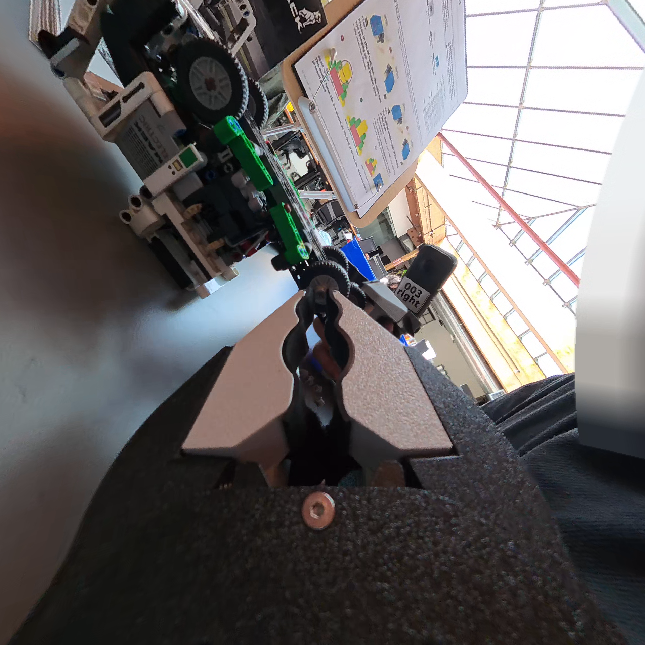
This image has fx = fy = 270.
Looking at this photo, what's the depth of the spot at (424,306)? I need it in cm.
32.5 centimetres
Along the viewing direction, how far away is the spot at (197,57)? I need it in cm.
11.7 centimetres
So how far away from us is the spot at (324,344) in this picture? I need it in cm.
28.8 centimetres
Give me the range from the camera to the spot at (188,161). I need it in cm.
12.8 centimetres
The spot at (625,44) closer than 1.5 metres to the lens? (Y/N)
N
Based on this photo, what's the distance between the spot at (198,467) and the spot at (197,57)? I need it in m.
0.159 metres
